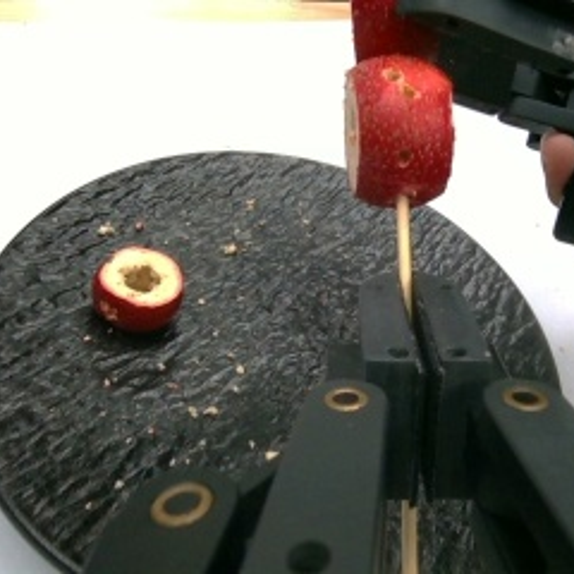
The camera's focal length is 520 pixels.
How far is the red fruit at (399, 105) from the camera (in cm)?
9.0
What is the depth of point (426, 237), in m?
0.256
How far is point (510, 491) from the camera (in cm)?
6.2
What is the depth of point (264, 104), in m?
0.343
